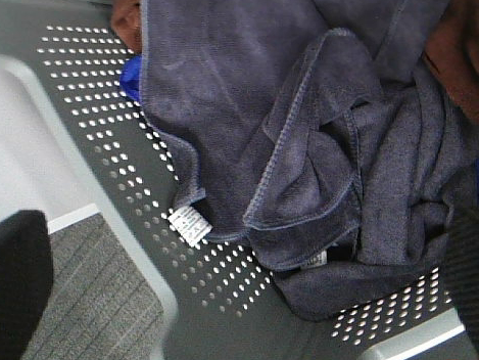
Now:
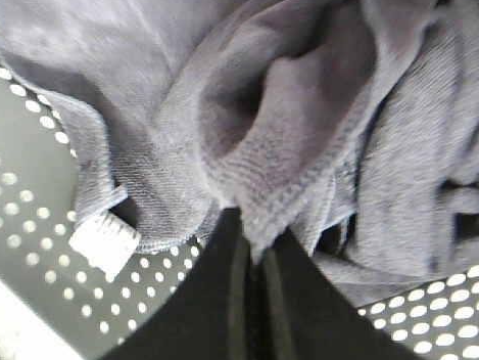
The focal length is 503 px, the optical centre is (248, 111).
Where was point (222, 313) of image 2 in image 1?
on the gripper
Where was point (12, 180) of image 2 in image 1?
[140, 181]
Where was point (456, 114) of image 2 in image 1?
[420, 150]
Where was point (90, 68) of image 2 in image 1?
[193, 124]
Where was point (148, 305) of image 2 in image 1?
[214, 276]
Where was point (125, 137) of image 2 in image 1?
[209, 167]
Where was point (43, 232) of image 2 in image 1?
[154, 213]
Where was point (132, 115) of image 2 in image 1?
[215, 153]
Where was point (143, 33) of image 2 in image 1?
[228, 105]
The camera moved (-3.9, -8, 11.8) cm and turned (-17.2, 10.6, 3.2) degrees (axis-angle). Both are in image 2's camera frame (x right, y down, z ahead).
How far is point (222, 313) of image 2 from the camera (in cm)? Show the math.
In image 1: it moves with the camera, so can't triangulate
Estimated depth ~ 7.5 cm
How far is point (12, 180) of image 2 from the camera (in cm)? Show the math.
In image 1: (140, 181)
Lens distortion: small
Without the rotation = (140, 181) rotated by (17.2, -10.6, -3.2) degrees = (37, 37)
Parallax in y = 37 - 180 = -143 px
Pixels from centre = 37 - 111 = -74 px
Depth = (focal length * move down - pixels from centre * move ahead) / parallax = (503 * (-8) - (-74) * 11.8) / (-143) = (-4024 - (-873.2)) / (-143) = -3150.8 / (-143) = 22.0 cm
